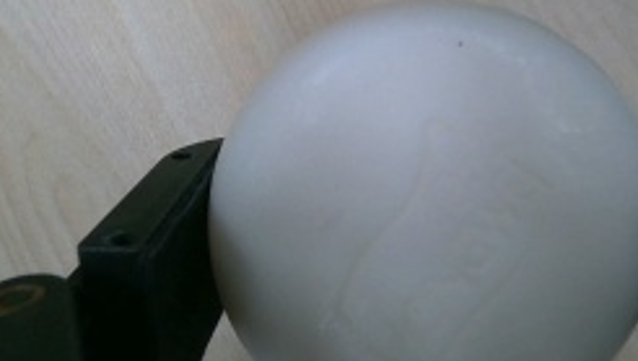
Measured from the camera, the surface at x=68, y=198 is 0.160 m away.
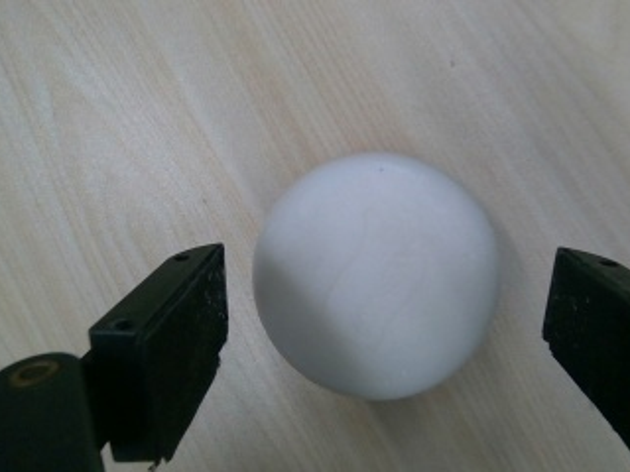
Measured from the camera, the surface at x=558, y=404 is 0.136 m away.
